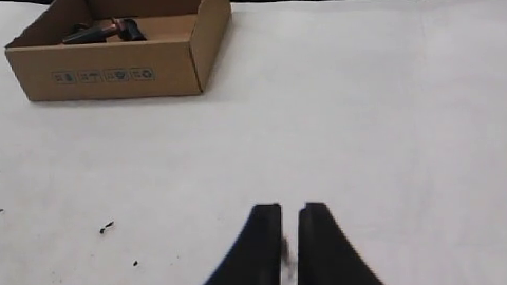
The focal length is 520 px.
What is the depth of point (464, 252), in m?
0.277
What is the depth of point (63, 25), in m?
0.475
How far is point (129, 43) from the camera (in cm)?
39.0
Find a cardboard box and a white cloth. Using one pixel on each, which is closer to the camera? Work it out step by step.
Cardboard box: pixel (180, 4), depth ≈ 51.6 cm
White cloth: pixel (451, 124), depth ≈ 36.2 cm
Depths: 36.2 < 51.6
Closer to the camera: white cloth
